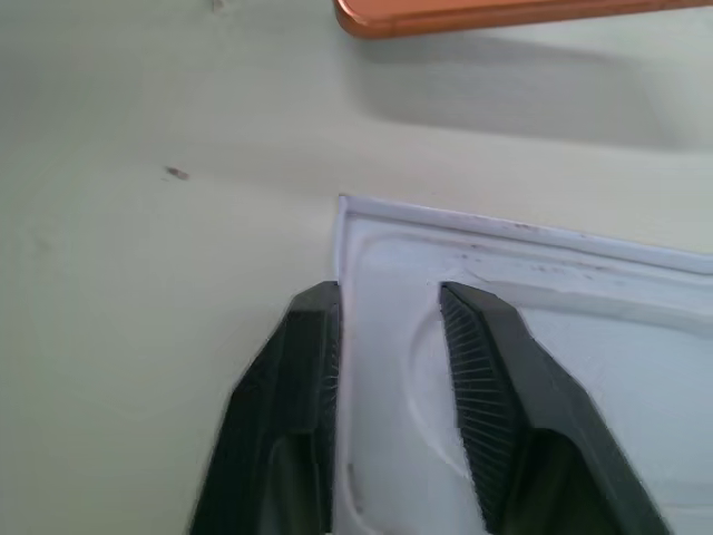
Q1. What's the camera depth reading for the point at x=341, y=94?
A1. It's about 18 cm away.

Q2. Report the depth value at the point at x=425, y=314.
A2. 12 cm or so.

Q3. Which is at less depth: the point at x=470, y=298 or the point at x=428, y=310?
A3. The point at x=470, y=298 sits closer.

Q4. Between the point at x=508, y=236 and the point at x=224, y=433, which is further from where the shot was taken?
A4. I'd go with the point at x=508, y=236.

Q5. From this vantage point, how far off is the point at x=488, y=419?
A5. It's about 7 cm away.

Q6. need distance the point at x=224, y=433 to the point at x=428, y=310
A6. About 7 cm apart.

